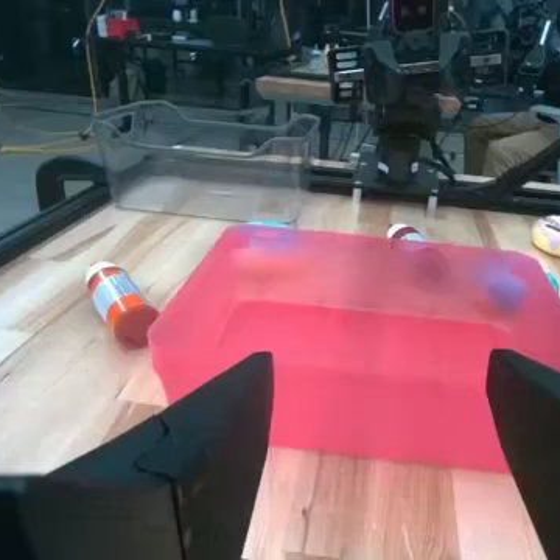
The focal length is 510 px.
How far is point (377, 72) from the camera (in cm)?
51.3
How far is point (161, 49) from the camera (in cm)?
461.6
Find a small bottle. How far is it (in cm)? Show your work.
Location: (126, 311)
Opposite edges: (102, 318), (137, 290)
Size in pixels = √((137 - 102)² + (318 - 290)²) = 45 px
Real size ≈ 3.2 cm
Distance = focal length · real size / size in pixels = 510 · 3.2 / 45 = 36.3 cm
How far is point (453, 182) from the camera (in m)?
0.736
